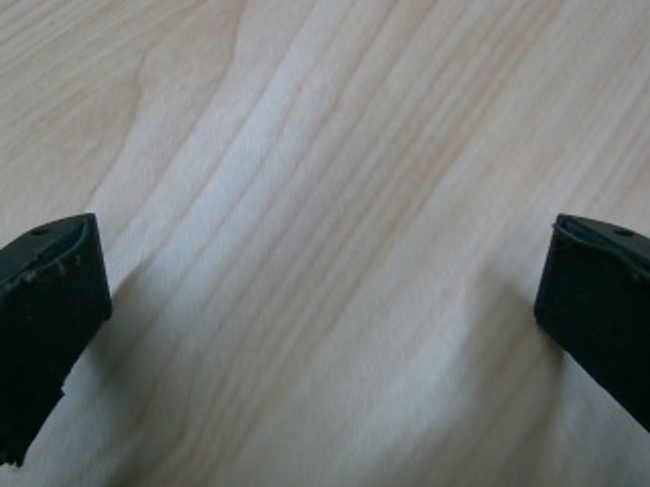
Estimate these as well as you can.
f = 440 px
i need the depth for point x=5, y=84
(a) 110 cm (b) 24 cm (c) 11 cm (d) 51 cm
c
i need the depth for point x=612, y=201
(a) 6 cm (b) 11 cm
b
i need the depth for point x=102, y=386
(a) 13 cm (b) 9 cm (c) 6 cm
b
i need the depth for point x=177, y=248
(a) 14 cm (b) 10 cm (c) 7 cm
b
